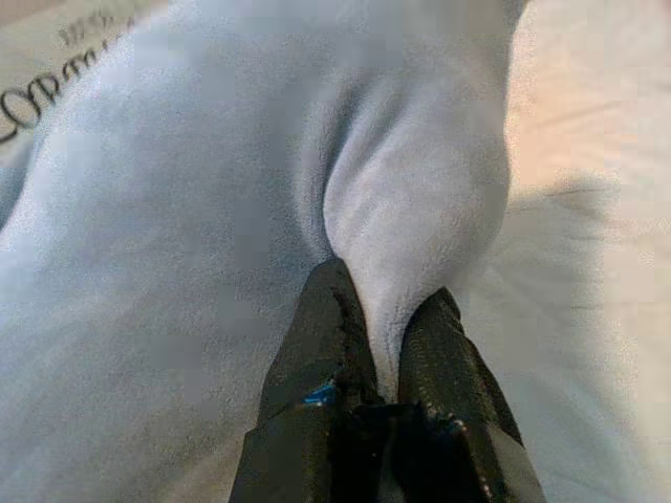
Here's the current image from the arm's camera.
Could you figure out which of the spot at pixel (x=577, y=167) and the spot at pixel (x=93, y=408) is farther away? -> The spot at pixel (x=577, y=167)
Looking at this photo, what's the depth of the spot at pixel (x=330, y=145)? A rough figure will do. -> 11 centimetres
Which has more distance from the camera: the spot at pixel (x=99, y=233) or the spot at pixel (x=251, y=454)? -> The spot at pixel (x=99, y=233)
Distance of the spot at pixel (x=103, y=401) from the lens? A rough figure will do. -> 8 centimetres
For this image, determine the depth of the spot at pixel (x=329, y=291). A rough figure will do. -> 8 centimetres
how far away is the spot at pixel (x=99, y=233) from the spot at pixel (x=93, y=408)
A rough figure will do. -> 4 centimetres
